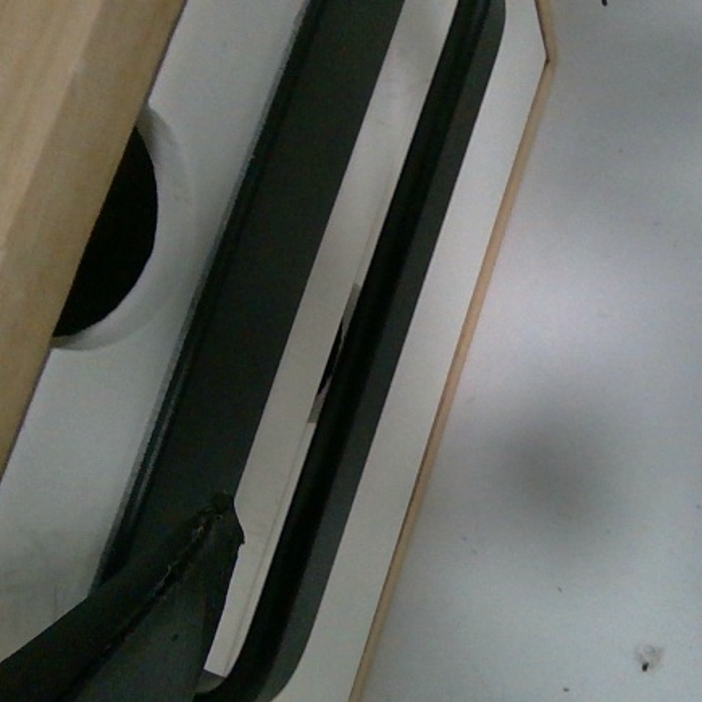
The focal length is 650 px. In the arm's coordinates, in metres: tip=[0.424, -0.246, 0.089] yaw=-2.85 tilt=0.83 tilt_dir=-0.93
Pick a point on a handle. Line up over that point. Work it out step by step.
Handle: pixel (378, 297)
Where the gripper would land: (591, 524)
Error right in the picture ~ -0.023 m
Error up in the picture ~ 0.039 m
Picture right, in the arm's axes = (cos(yaw), sin(yaw)) = (cos(-2.85), sin(-2.85)) = (-0.958, -0.287)
Picture up, in the arm's axes = (-sin(yaw), cos(yaw)) = (0.287, -0.958)
Move = error right * picture right + error up * picture up = -0.023 * (-0.958, -0.287) + 0.039 * (0.287, -0.958) = (0.033, -0.031) m
New position = tip + move = (0.424, -0.246) + (0.033, -0.031) = (0.457, -0.277) m
Distance to move = sqrt(0.033**2 + (-0.031)**2) = 0.045 m
Lined up before moving (within 0.02 m)? 0.045 >= 0.02, so no
